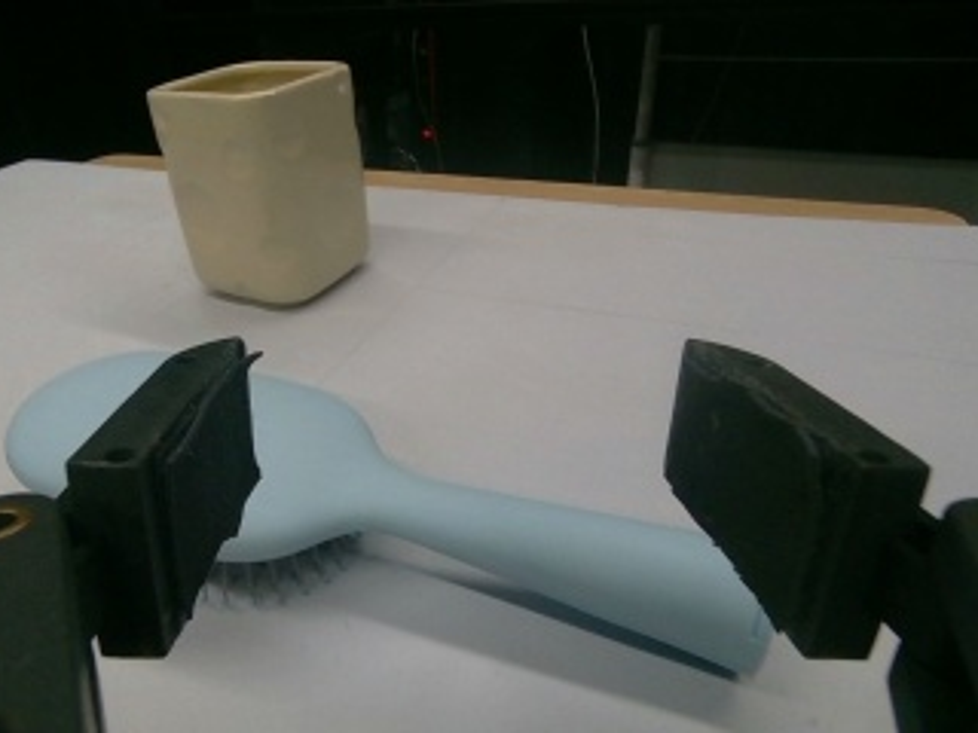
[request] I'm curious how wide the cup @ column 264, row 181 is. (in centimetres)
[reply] 9.5 cm.
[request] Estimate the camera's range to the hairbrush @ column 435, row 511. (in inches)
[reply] 7.0 in.
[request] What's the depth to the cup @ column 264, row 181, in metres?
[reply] 0.302 m.
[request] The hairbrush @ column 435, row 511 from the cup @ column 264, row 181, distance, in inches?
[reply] 7.5 in.
